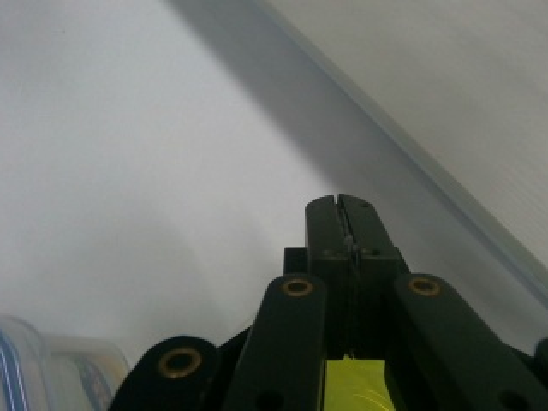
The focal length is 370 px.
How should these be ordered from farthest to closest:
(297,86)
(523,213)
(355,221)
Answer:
(297,86) → (523,213) → (355,221)

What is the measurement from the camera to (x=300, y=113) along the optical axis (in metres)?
0.194

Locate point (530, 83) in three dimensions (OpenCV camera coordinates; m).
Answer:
(0.126, -0.060, 0.172)

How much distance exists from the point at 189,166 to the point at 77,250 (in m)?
0.063

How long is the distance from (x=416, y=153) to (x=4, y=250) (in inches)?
7.74

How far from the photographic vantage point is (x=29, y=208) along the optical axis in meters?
0.188

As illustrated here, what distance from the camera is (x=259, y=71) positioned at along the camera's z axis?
206 millimetres

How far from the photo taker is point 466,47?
0.600ft

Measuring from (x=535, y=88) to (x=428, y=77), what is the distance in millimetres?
52

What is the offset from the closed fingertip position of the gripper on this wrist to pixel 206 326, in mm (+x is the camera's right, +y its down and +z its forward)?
(-46, 45, 49)

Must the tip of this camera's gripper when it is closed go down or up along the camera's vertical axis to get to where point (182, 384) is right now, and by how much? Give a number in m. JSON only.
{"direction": "down", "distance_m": 0.019}

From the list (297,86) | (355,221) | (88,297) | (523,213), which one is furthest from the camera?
(297,86)

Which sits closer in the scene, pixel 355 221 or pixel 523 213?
pixel 355 221

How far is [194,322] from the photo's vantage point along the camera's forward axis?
0.161m

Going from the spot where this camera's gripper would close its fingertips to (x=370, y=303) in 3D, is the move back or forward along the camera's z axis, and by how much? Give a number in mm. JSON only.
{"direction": "back", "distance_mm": 33}

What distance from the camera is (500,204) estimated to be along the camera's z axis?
151 millimetres

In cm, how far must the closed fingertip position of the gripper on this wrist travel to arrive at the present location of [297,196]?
6.7

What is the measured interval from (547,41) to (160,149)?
0.207 m

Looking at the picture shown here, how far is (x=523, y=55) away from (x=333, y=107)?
0.327 feet

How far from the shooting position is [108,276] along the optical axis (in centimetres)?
17.2

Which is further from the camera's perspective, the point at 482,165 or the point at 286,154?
the point at 286,154

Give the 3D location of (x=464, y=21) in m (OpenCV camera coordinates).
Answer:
(0.102, -0.098, 0.189)

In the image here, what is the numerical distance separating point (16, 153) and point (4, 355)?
0.322ft

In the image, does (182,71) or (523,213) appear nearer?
(523,213)

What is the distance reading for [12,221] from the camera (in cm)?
18.6

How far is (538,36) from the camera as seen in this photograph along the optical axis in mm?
182

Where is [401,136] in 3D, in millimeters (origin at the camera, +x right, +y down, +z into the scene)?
(61, -33, 172)
